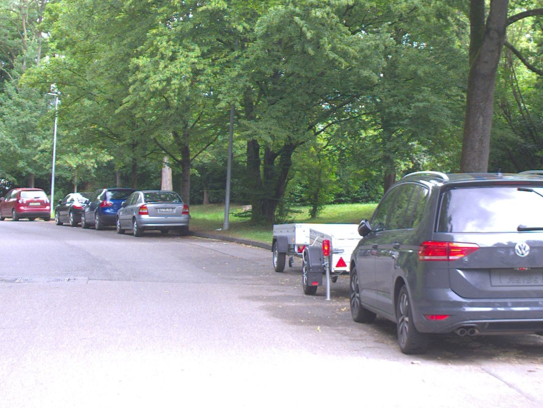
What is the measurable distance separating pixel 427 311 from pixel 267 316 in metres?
4.15

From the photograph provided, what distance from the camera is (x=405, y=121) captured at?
36082 mm

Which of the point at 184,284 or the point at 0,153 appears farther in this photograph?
the point at 0,153

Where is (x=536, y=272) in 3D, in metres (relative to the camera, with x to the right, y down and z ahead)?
(2.23, 0.57, 10.87)

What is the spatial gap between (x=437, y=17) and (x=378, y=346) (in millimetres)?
28769

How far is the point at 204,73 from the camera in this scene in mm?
35579

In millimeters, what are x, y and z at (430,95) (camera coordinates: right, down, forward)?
(4378, -2950, 35668)

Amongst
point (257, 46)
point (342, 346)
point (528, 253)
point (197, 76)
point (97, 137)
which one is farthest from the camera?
point (97, 137)

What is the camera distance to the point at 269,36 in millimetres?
34769

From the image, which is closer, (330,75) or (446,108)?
(446,108)

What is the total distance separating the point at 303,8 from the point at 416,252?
938 inches

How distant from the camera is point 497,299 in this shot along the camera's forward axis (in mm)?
10849

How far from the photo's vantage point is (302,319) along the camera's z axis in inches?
582

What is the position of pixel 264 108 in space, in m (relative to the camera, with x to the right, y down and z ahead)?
(-0.21, -2.99, 40.99)

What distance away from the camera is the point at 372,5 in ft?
118

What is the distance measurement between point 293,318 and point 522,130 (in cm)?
2513

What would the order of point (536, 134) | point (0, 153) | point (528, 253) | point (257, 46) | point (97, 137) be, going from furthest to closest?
point (0, 153) → point (97, 137) → point (536, 134) → point (257, 46) → point (528, 253)

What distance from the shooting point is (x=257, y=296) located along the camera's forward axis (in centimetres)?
1770

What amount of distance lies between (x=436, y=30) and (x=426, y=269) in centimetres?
3217

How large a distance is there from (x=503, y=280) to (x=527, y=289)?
0.48 m

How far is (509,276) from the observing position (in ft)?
35.9

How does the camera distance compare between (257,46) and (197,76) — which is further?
(257,46)

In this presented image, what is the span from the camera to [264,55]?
3593cm
